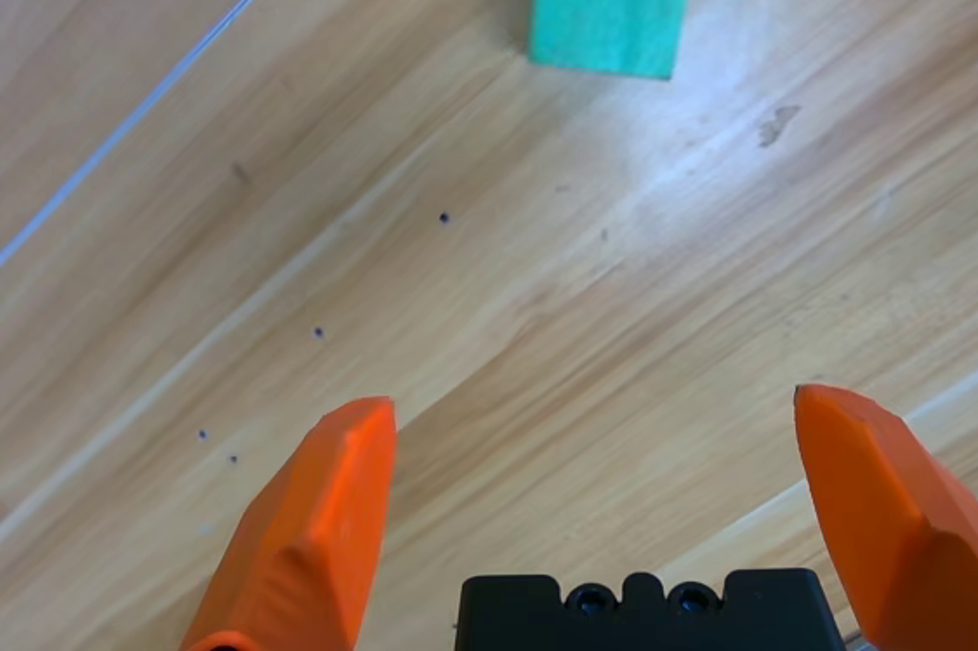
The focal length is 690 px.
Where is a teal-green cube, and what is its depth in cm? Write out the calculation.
Position in the image: (608, 14)
Edges: (530, 8), (683, 18)
Apparent size = sqrt((683 - 530)^2 + (18 - 8)^2) = 153 px
Actual size: about 4.1 cm
Distance = focal length * actual size / apparent size = 690 * 4.1 / 153 = 18.5 cm
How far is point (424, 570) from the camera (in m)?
0.32
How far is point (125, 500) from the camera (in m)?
0.29
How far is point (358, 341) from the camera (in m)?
0.27
